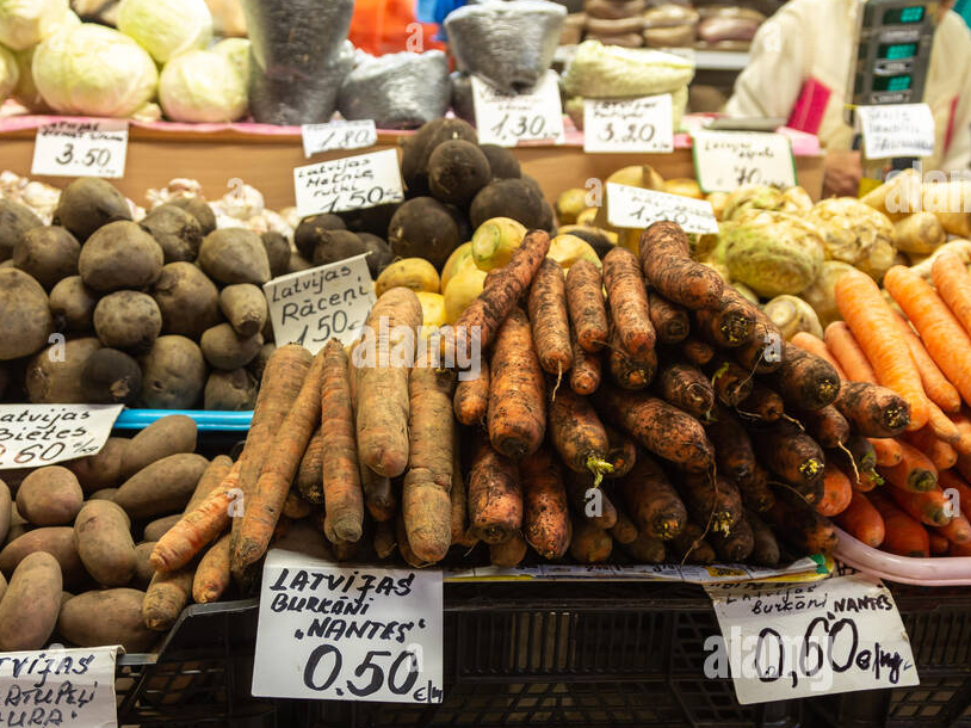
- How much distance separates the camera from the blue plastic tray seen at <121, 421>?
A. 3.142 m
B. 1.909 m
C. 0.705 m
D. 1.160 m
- D. 1.160 m
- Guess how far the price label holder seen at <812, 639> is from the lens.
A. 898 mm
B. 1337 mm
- A. 898 mm
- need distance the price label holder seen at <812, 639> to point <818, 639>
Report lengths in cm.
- 0.5 cm
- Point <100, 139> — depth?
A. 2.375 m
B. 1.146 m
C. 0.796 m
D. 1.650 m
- D. 1.650 m
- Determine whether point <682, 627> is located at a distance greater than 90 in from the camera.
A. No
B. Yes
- A. No
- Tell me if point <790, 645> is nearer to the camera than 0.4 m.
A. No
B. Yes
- A. No
